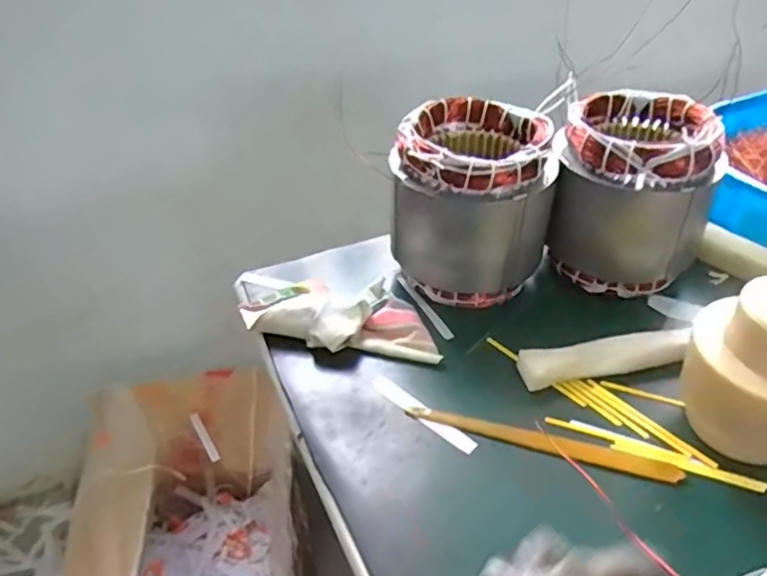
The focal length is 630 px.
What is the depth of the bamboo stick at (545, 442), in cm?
50.0
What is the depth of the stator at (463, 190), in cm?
63.0
